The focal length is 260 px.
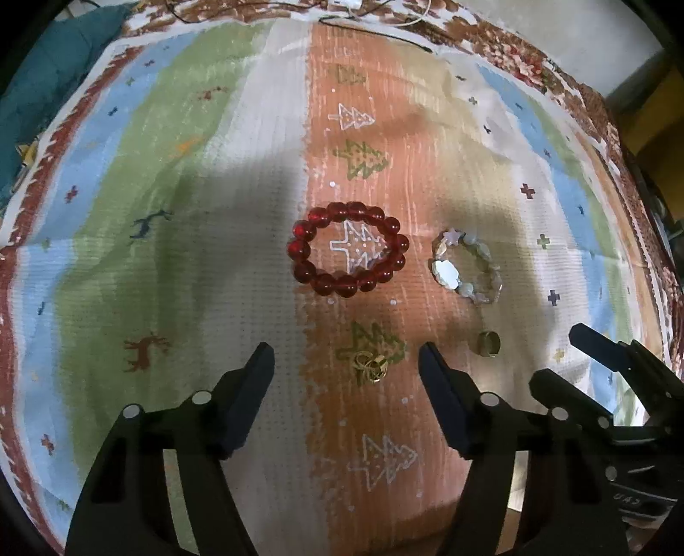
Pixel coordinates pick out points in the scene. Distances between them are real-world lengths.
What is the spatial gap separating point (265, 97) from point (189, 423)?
251 mm

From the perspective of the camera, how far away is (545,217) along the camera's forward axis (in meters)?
0.22

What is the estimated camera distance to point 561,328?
0.629ft

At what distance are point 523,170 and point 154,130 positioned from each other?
0.39 meters

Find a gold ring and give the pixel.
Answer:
(370, 367)

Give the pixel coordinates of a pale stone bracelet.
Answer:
[467,265]

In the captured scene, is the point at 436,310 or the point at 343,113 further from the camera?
the point at 343,113

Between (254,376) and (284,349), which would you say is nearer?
(254,376)

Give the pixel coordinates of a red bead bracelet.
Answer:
(349, 249)

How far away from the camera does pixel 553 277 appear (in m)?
0.20

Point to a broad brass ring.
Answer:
(488,343)

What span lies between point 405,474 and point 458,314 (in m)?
0.12

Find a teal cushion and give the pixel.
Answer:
(51, 77)

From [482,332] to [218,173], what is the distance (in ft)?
0.73

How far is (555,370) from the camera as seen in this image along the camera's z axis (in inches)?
7.09

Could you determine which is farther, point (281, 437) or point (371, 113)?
point (371, 113)

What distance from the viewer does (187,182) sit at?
14.9 centimetres

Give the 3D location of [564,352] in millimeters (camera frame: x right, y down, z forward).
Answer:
(214, 69, 186)

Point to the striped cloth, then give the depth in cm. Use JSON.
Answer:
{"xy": [170, 192], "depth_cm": 14.4}

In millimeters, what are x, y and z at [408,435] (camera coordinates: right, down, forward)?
(38, 94, 140)

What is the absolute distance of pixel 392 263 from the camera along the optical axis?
0.17m

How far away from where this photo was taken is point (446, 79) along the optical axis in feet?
0.91

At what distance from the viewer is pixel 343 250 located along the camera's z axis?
0.548 feet
